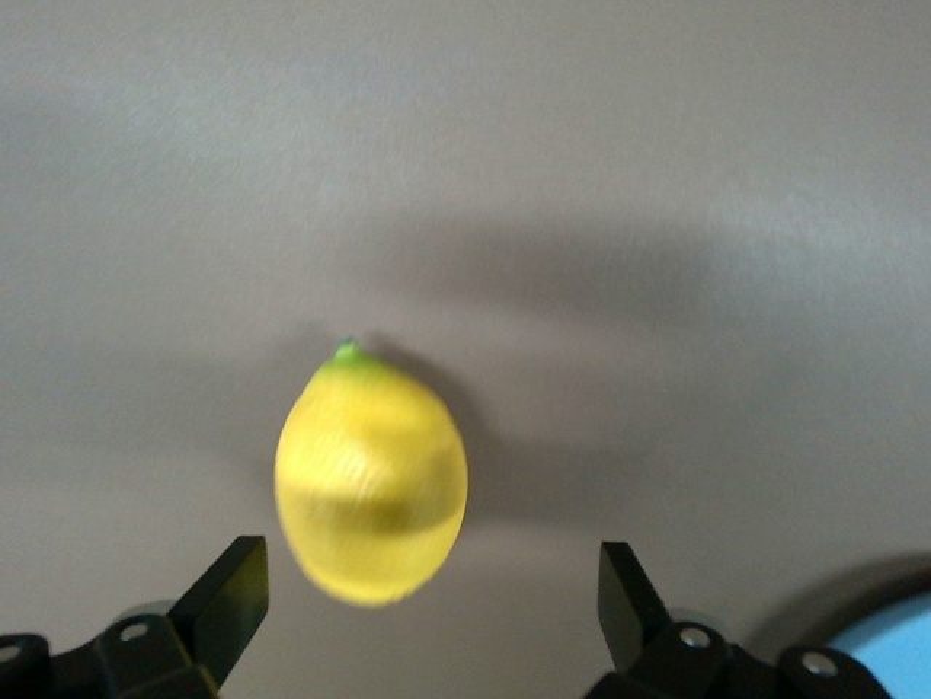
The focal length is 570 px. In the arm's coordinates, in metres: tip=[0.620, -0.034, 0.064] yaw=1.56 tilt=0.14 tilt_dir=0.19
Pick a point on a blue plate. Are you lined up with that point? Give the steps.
Blue plate: at (895, 654)
Going straight down, the gripper lands at: (436, 531)
Gap right in the image ~ 0.201 m
Gap up in the image ~ -0.095 m
Image right, in the arm's axes = (cos(yaw), sin(yaw)) = (cos(1.56), sin(1.56)) = (0.011, 1.000)
Image up, in the arm's axes = (-sin(yaw), cos(yaw)) = (-1.000, 0.011)
Move = gap right * image right + gap up * image up = 0.201 * (0.011, 1.000) + (-0.095) * (-1.000, 0.011) = (0.097, 0.200) m
Goal = tip + move = (0.620, -0.034) + (0.097, 0.200) = (0.717, 0.166) m
Length of the move = sqrt(0.097**2 + 0.200**2) = 0.222 m
Lined up (within 0.02 m)? 0.222 >= 0.02, so no
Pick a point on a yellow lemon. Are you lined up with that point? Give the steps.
Yellow lemon: at (371, 481)
Going straight down, the gripper lands at: (436, 531)
Gap right in the image ~ -0.019 m
Gap up in the image ~ 0.022 m
Image right, in the arm's axes = (cos(yaw), sin(yaw)) = (cos(1.56), sin(1.56)) = (0.011, 1.000)
Image up, in the arm's axes = (-sin(yaw), cos(yaw)) = (-1.000, 0.011)
Move = gap right * image right + gap up * image up = -0.019 * (0.011, 1.000) + 0.022 * (-1.000, 0.011) = (-0.022, -0.019) m
Goal = tip + move = (0.620, -0.034) + (-0.022, -0.019) = (0.598, -0.053) m
Length of the move = sqrt((-0.022)**2 + (-0.019)**2) = 0.029 m
Lined up (within 0.02 m)? 0.029 >= 0.02, so no
